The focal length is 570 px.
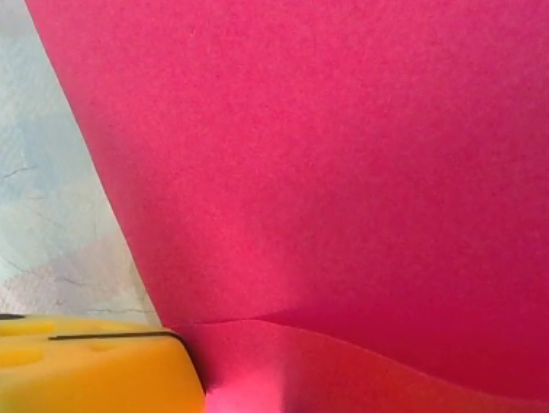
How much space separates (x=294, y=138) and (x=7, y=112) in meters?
0.077

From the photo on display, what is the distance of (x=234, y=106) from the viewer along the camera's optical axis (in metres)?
0.076

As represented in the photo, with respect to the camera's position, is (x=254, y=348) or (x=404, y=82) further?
(x=254, y=348)

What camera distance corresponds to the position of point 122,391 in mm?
84

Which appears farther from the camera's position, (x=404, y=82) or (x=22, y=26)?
(x=22, y=26)

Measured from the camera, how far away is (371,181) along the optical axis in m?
0.066

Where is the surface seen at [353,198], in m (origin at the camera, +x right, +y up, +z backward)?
(0.009, 0.001, -0.068)

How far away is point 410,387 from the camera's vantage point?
2.80 inches

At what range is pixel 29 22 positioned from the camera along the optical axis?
0.104 meters

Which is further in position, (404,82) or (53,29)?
(53,29)

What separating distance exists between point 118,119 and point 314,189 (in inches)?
1.55

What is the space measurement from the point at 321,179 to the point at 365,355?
0.96 inches

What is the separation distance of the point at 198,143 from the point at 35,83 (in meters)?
0.045

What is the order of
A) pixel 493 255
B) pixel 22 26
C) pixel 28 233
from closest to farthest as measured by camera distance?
1. pixel 493 255
2. pixel 22 26
3. pixel 28 233

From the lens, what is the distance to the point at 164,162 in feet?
0.295

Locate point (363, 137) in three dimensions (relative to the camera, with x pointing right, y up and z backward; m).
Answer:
(0.010, 0.008, -0.065)

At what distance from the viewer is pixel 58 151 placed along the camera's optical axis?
11.2cm

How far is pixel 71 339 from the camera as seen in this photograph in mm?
94

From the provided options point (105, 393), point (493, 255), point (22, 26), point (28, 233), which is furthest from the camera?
point (28, 233)

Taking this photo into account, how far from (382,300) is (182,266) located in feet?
0.129

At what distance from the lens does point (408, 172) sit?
0.062 m

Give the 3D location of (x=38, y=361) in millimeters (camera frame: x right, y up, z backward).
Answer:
(-34, -22, -81)
